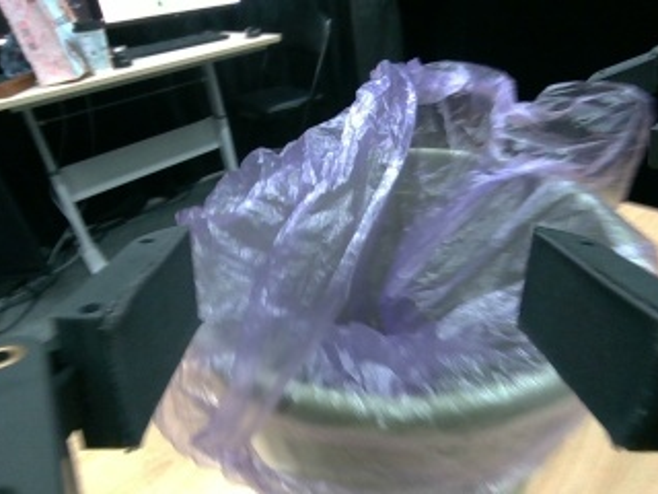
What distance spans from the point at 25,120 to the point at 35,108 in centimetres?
10.8

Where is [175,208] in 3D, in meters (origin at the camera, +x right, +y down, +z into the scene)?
(-0.738, -0.183, 2.137)

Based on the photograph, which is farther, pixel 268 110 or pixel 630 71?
pixel 268 110

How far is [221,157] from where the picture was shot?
2.318 metres

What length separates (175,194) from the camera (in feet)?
7.413

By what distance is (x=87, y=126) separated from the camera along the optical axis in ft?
6.050

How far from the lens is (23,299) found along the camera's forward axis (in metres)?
1.633

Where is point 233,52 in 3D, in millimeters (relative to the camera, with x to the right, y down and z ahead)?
(-345, -701, 1600)

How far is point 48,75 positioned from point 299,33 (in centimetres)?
105.7

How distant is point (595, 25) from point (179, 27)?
1.566 metres

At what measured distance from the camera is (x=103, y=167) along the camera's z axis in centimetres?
182.3

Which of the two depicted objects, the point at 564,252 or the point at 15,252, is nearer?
the point at 564,252

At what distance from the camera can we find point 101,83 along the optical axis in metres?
1.318

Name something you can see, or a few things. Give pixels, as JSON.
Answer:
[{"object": "bag", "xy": [350, 237]}]

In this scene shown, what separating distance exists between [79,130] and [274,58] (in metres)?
0.947

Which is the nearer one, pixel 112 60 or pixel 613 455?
pixel 613 455

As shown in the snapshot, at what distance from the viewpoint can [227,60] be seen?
2044 mm

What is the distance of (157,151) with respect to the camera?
1.963 meters
